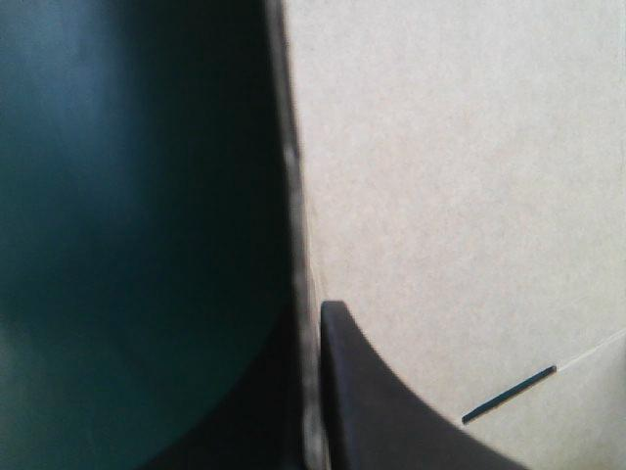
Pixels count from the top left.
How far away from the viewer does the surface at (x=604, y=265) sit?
About 256 millimetres

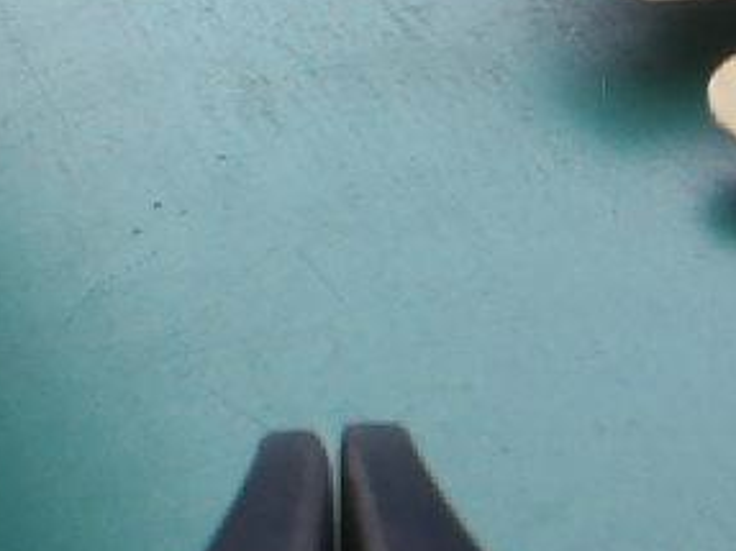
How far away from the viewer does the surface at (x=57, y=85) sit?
About 482 millimetres

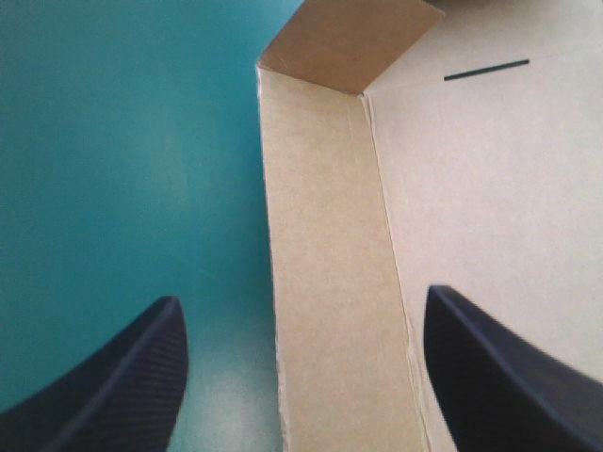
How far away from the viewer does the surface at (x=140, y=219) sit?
About 380 millimetres

